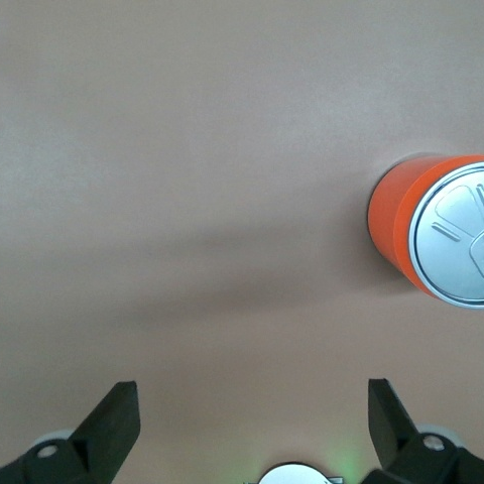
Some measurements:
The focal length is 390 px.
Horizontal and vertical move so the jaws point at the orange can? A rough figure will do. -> 9 inches right; 2 inches up.
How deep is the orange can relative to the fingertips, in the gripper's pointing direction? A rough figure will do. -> About 10 inches.
